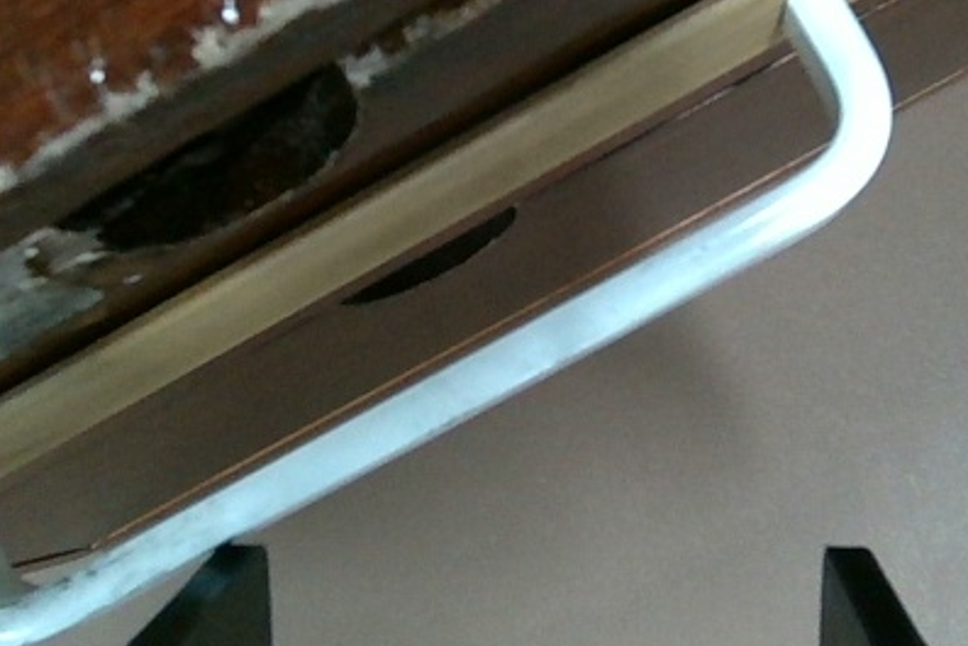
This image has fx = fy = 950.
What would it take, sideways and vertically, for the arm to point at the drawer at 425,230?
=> Left by 1.8 centimetres, up by 6.4 centimetres.
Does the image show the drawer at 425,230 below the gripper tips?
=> No.
